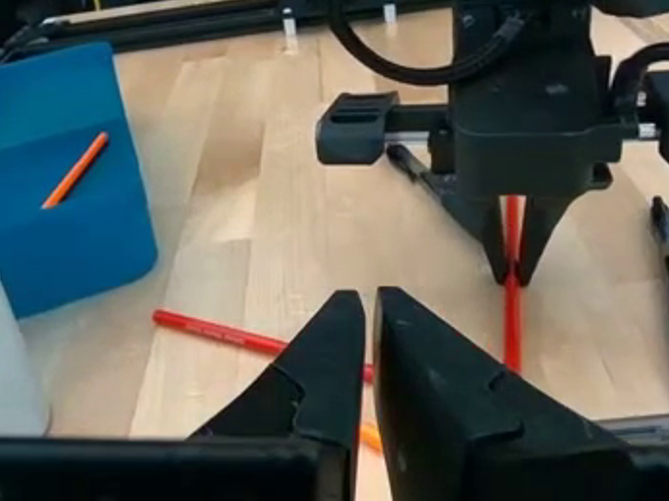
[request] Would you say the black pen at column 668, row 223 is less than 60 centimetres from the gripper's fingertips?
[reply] yep
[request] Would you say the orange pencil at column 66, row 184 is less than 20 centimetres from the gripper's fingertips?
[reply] nope
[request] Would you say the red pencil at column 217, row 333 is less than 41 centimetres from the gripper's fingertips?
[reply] yep
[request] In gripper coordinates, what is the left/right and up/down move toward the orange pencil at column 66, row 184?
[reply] left by 18.8 centimetres, down by 8.4 centimetres
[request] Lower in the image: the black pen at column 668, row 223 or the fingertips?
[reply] the fingertips
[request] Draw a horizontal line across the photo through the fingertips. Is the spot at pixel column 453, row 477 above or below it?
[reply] below
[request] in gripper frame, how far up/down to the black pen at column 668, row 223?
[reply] down by 6.6 centimetres
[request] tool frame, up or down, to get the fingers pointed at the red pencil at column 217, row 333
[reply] down
